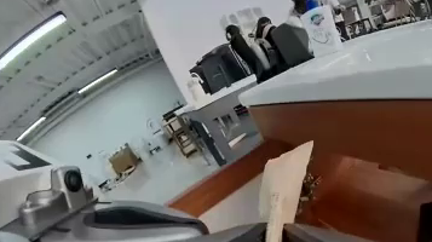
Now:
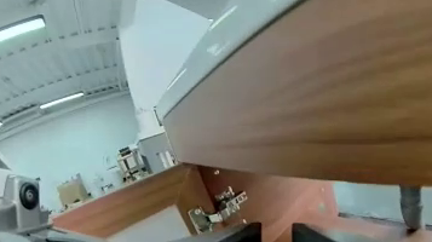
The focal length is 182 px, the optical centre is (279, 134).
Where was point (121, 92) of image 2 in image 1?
[153, 60]
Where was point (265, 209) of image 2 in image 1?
[324, 164]
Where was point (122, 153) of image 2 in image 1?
[166, 117]
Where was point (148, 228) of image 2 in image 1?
[249, 188]
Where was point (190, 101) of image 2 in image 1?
[294, 106]
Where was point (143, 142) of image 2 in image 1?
[199, 110]
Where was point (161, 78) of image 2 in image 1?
[191, 40]
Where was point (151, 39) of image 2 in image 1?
[174, 4]
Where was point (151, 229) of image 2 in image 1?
[251, 188]
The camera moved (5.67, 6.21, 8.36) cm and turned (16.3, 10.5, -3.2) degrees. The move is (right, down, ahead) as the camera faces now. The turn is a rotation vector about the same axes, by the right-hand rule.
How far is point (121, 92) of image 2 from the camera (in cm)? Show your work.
Same point in image 1: (153, 60)
Lens distortion: too large to triangulate
Depth by eye ≈ 428.6 cm
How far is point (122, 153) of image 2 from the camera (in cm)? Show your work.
Same point in image 1: (166, 117)
Lens distortion: too large to triangulate
Depth by eye ≈ 278.5 cm
